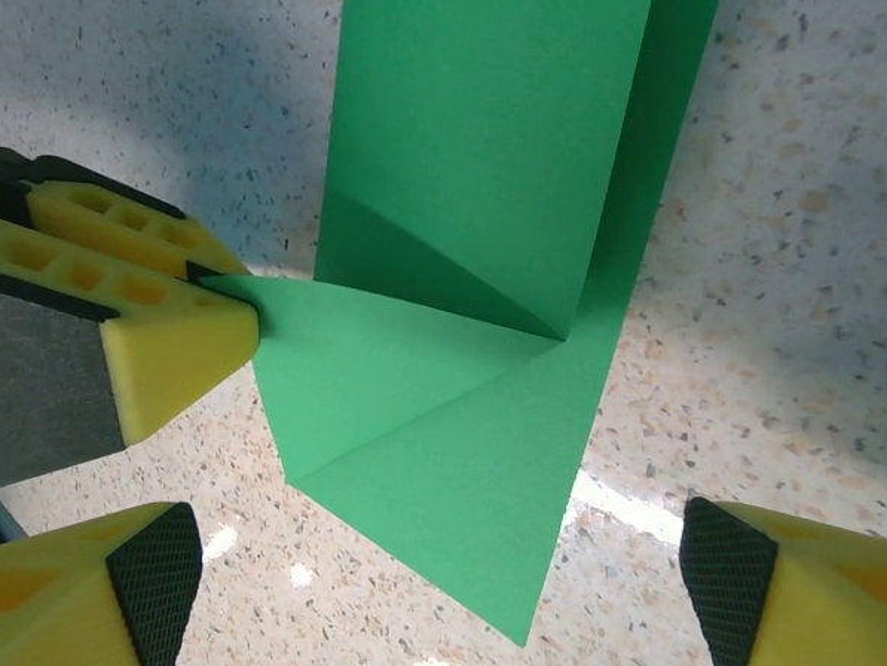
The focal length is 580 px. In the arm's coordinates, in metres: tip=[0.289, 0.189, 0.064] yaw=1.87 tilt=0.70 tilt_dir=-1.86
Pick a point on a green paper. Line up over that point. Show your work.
Green paper: pixel (433, 375)
Spot straight below the gripper: (575, 442)
Gap right in the image ≈ -0.033 m
Gap up in the image ≈ 0.015 m
Image right, in the arm's axes = (cos(yaw), sin(yaw)) = (cos(1.87), sin(1.87)) = (-0.295, 0.956)
Image up, in the arm's axes = (-sin(yaw), cos(yaw)) = (-0.956, -0.295)
Move = gap right × image right + gap up × image up = -0.033 × (-0.295, 0.956) + 0.015 × (-0.956, -0.295) = (-0.005, -0.036) m
Target = tip + move = (0.289, 0.189) + (-0.005, -0.036) = (0.284, 0.153) m
Length of the move = √((-0.005)² + (-0.036)²) = 0.036 m
Lined up already (within 0.02 m)? 0.036 ≥ 0.02, so no
